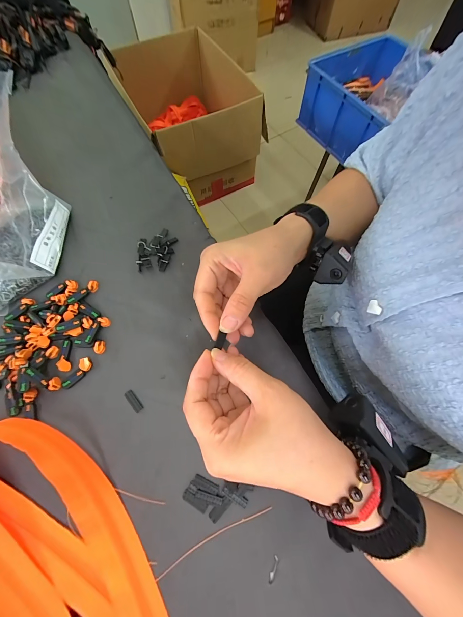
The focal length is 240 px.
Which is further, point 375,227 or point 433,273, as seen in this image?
point 375,227

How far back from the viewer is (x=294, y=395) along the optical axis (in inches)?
6.91

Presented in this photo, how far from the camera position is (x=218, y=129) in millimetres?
959

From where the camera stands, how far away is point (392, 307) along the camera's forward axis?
22.6cm

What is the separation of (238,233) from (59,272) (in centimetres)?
108.2

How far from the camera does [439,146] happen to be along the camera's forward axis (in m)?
0.214

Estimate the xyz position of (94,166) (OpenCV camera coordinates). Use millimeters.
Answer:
(-214, -223, 377)

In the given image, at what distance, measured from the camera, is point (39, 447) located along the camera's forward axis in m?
0.215

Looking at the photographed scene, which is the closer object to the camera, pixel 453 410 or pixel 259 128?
pixel 453 410

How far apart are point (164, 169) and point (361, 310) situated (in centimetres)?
34.6

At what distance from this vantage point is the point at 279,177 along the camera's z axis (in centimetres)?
133.7

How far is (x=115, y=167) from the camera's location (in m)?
0.381

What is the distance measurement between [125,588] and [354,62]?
1.372 meters

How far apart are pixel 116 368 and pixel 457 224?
0.346m

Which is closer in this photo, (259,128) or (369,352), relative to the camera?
(369,352)

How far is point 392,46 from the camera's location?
85.6 cm

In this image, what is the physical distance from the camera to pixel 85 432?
0.781ft

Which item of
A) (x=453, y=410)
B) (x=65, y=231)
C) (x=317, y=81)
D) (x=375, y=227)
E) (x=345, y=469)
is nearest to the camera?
(x=345, y=469)

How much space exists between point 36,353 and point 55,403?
0.198 ft

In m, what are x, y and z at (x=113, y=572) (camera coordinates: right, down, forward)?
(-0.098, 0.221, 0.201)

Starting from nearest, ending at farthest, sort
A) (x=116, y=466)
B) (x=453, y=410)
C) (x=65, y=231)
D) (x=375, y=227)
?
(x=453, y=410), (x=116, y=466), (x=375, y=227), (x=65, y=231)

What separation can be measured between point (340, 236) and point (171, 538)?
35.7 centimetres

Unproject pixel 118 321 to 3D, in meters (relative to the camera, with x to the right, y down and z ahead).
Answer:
(-0.134, 0.016, 0.286)
